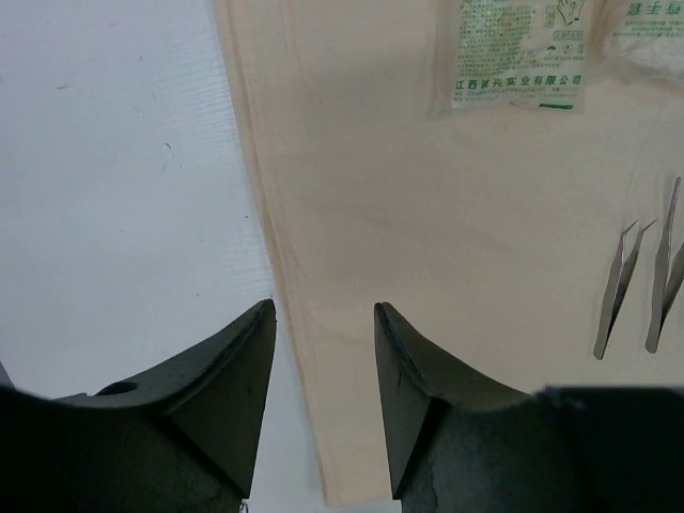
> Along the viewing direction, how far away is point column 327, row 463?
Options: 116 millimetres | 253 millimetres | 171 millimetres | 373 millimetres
373 millimetres
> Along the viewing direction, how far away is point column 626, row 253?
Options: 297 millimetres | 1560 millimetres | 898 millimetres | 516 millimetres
297 millimetres
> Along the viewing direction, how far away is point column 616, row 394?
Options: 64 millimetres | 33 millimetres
33 millimetres
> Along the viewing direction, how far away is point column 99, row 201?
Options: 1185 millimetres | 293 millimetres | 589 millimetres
293 millimetres
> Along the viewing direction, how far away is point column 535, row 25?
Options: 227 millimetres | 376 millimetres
227 millimetres
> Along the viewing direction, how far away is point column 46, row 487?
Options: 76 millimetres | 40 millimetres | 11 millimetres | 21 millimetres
40 millimetres
